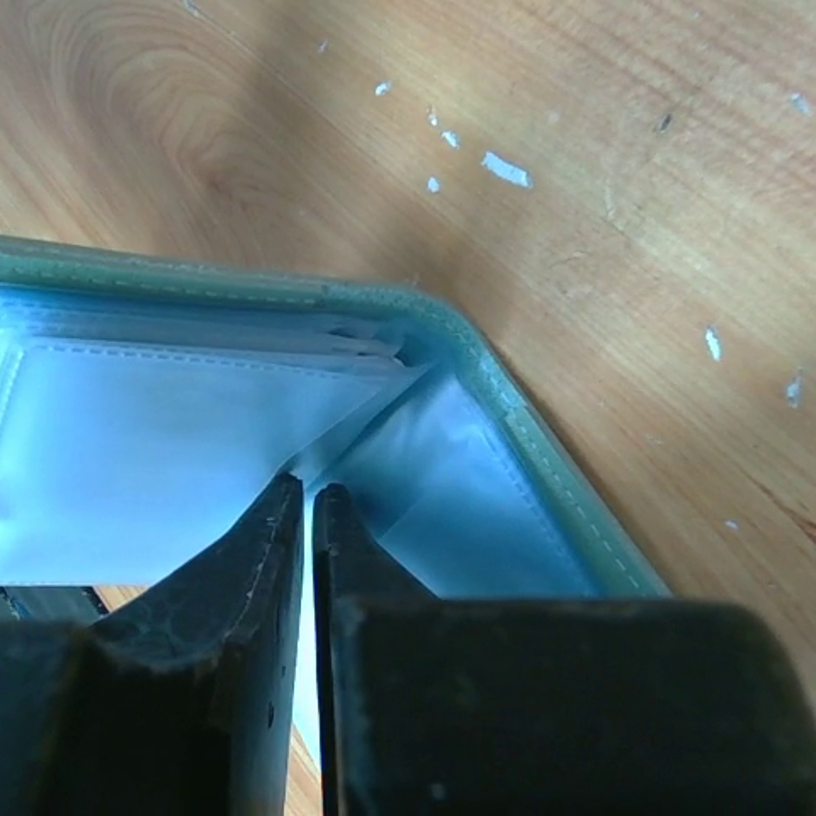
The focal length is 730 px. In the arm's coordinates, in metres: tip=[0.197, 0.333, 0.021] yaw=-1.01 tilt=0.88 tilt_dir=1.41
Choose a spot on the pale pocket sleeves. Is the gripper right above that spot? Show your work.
Pale pocket sleeves: at (153, 444)
Going straight down, the gripper lands at: (330, 481)
Offset right in the image ≈ -0.002 m
Offset up in the image ≈ 0.020 m
Image right, in the arm's axes = (cos(yaw), sin(yaw)) = (cos(-1.01), sin(-1.01)) = (0.532, -0.847)
Image up, in the arm's axes = (-sin(yaw), cos(yaw)) = (0.847, 0.532)
Move = offset right × image right + offset up × image up = -0.002 × (0.532, -0.847) + 0.020 × (0.847, 0.532) = (0.016, 0.012) m
Goal = tip + move = (0.197, 0.333) + (0.016, 0.012) = (0.213, 0.345) m
Distance to move = √(0.016² + 0.012²) = 0.02000 m
Lined up (within 0.02 m)? 0.02000 ≥ 0.02, so no
